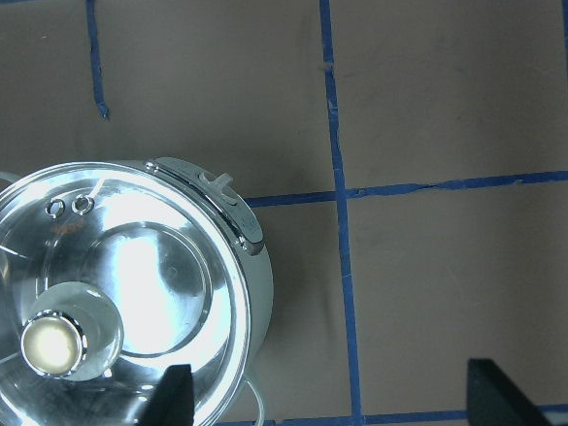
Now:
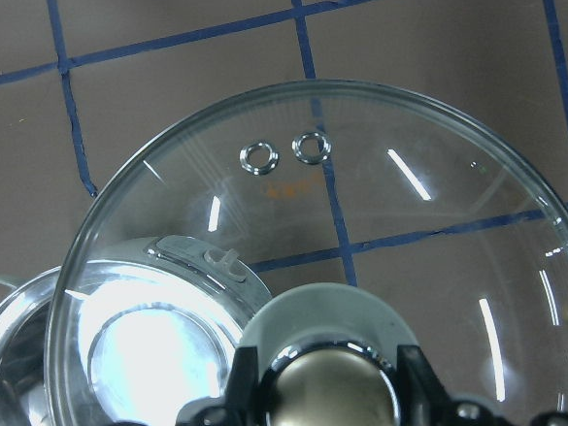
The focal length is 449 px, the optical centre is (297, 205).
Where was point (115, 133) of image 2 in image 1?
[131, 59]
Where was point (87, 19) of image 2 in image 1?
out of view
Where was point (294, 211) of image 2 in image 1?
[295, 151]
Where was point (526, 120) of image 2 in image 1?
[529, 87]
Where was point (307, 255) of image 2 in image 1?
[303, 196]
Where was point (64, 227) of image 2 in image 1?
[74, 144]
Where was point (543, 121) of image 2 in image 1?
[545, 89]
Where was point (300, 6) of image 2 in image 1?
out of view
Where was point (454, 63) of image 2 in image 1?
[466, 24]
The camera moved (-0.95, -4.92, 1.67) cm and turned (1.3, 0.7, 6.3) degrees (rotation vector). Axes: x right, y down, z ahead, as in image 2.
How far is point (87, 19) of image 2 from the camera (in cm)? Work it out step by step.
In image 1: out of view, so can't triangulate
Estimated depth: about 44.6 cm
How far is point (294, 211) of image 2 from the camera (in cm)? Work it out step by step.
In image 1: (295, 151)
Lens distortion: small
Without the rotation = (295, 151) rotated by (-1.3, -0.7, -6.3) degrees = (284, 162)
Shift in y = 162 - 211 = -49 px
Pixels from centre = 162 - 205 = -43 px
Depth = (focal length * move down - pixels from centre * move ahead) / shift = (449 * (-4.92) - (-43) * 1.67) / (-49) = (-2209.08 - (-71.81)) / (-49) = -2137.27 / (-49) = 43.6 cm
